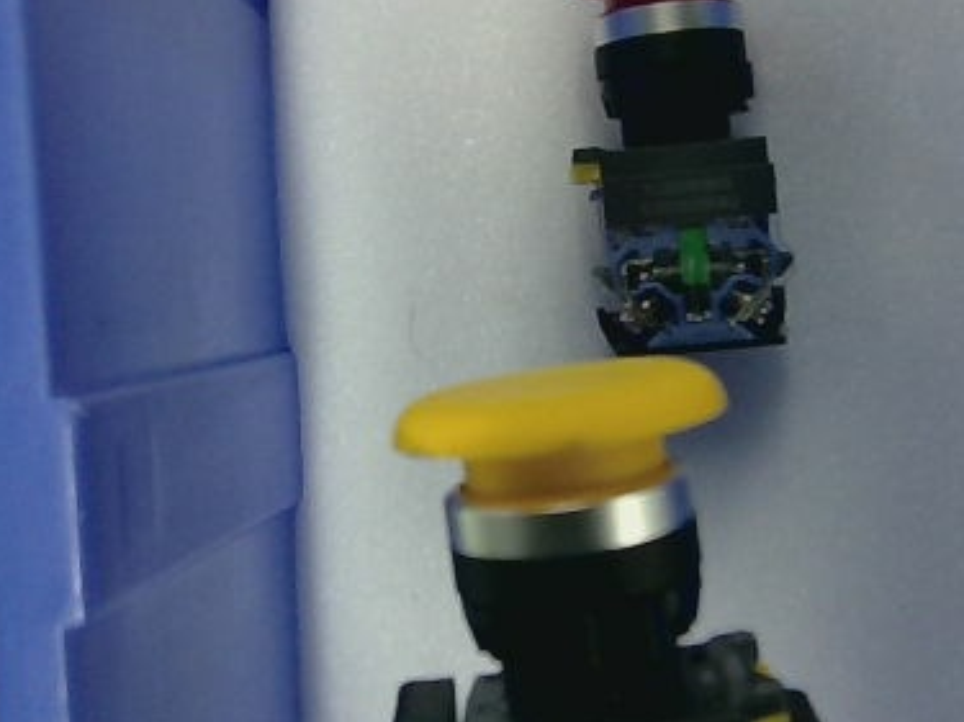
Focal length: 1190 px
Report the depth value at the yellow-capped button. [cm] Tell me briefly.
The yellow-capped button lies at roughly 13.2 cm from the camera.
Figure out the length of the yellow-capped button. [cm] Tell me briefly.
The real-world length of the yellow-capped button comes to approximately 3.7 cm.
